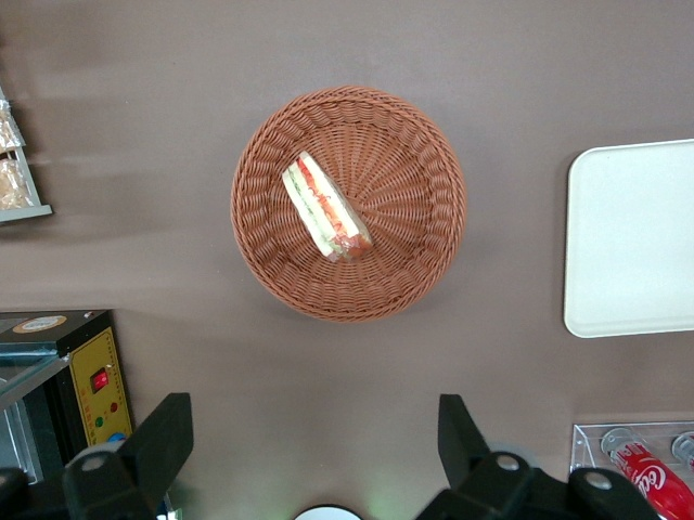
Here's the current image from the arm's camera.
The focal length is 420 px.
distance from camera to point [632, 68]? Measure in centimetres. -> 52.2
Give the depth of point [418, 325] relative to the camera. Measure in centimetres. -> 61.6
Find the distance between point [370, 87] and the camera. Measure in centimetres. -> 48.8
